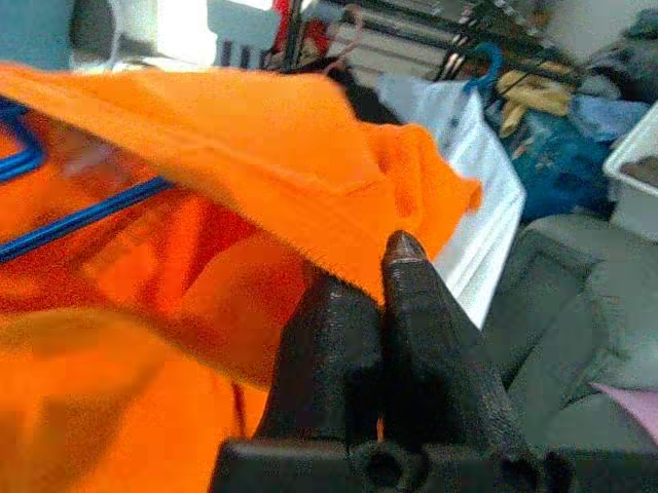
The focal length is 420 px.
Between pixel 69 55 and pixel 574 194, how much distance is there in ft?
3.936

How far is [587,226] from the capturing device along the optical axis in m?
0.909

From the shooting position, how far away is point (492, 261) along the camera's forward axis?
751mm

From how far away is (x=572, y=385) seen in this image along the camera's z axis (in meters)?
0.775

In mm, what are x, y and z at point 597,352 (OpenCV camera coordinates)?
(472, 198, 734)

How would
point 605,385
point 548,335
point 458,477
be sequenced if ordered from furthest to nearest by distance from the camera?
point 548,335 → point 605,385 → point 458,477

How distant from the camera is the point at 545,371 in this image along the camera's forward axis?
856mm

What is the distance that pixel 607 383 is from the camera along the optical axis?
703 mm

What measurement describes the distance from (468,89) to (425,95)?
8.0 centimetres

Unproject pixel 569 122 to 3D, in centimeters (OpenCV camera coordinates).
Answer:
(57.9, -28.8, 101.1)

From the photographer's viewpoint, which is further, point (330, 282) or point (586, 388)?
point (586, 388)

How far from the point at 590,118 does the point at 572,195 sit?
0.187 m

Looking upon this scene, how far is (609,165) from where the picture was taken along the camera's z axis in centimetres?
93.1

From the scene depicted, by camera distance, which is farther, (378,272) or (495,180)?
(495,180)

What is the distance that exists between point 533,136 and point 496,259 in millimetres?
454

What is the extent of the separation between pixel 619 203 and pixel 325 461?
112.2 cm

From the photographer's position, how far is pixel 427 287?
0.068 metres

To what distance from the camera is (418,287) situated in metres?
0.068

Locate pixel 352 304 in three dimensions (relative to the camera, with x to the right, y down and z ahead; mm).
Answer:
(3, 10, 66)

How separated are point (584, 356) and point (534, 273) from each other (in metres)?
0.224

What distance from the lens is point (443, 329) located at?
0.204 feet

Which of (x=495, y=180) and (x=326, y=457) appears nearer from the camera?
(x=326, y=457)

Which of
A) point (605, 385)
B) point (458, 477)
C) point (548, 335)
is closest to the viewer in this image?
point (458, 477)
